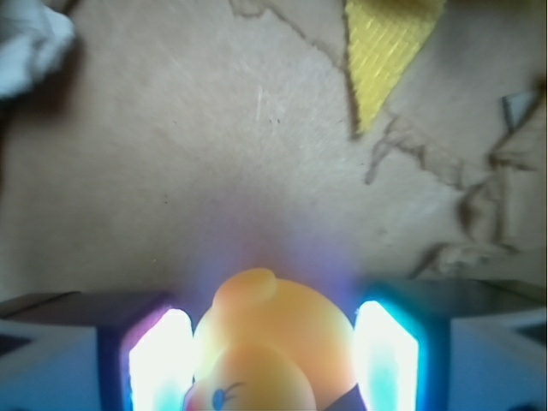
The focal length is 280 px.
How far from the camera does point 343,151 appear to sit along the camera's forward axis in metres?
0.07

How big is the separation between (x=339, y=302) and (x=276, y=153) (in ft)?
0.13

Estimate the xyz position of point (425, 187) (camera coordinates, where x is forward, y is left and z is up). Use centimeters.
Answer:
(6.5, -3.9, 0.5)

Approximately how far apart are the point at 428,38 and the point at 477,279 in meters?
0.06

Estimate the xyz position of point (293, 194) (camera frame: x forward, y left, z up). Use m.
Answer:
(0.067, -0.008, 0.004)

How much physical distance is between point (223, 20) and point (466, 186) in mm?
69

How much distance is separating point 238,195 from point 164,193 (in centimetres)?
1.8

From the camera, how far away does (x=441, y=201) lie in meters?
0.07

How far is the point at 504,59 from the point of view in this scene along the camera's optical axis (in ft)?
0.20

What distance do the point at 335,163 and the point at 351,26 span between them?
0.03 m

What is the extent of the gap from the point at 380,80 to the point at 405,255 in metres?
0.04

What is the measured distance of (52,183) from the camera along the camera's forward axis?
68 mm

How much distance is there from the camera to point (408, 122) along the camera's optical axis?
6.4 centimetres

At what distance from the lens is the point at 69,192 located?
0.07m

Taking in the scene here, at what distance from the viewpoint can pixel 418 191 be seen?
0.215 ft

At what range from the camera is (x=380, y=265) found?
0.07 metres

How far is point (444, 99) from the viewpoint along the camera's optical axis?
0.06m

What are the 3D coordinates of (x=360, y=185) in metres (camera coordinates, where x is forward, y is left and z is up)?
(0.066, -0.024, 0.006)
